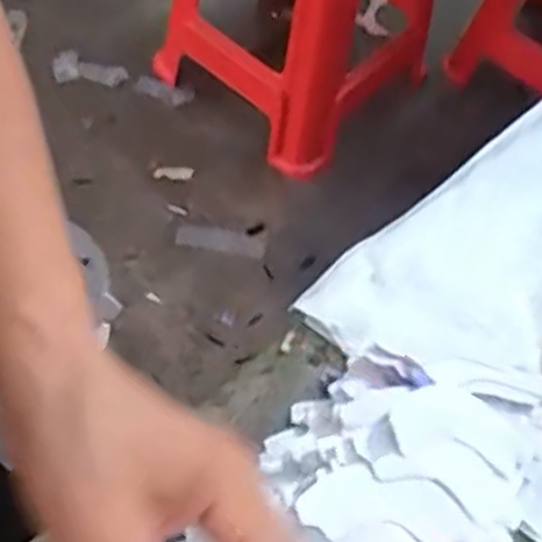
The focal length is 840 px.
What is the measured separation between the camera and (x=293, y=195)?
1.499 meters

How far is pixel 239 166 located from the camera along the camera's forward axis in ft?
4.991

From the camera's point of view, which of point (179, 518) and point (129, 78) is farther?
point (129, 78)

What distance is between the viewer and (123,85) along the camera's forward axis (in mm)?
1622

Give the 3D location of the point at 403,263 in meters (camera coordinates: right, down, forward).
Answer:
(0.100, -0.006, 0.639)

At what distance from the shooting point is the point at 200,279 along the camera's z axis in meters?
1.437

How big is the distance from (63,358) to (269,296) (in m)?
1.134

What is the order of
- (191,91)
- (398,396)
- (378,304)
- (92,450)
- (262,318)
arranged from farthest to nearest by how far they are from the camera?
(191,91) > (262,318) > (378,304) > (398,396) > (92,450)

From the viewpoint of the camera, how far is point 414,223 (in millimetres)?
672

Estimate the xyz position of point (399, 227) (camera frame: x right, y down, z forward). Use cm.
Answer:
(10.1, -3.5, 66.1)

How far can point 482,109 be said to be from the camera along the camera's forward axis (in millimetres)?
1523

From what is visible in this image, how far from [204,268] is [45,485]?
1181 mm

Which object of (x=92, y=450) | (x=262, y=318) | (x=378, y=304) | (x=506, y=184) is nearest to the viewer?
(x=92, y=450)

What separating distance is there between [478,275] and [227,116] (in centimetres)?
99.6

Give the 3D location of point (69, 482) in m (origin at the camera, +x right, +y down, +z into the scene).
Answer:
(-0.063, 0.066, 0.263)

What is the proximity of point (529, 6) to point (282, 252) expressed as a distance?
0.924 m

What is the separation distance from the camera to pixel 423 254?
64.7 cm

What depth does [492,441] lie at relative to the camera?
0.539 m

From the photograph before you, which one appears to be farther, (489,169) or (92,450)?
(489,169)

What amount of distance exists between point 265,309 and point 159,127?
44.3 centimetres

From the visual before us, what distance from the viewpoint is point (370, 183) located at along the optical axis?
5.908 ft

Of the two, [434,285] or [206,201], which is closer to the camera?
[434,285]

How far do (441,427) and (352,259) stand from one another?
156 mm
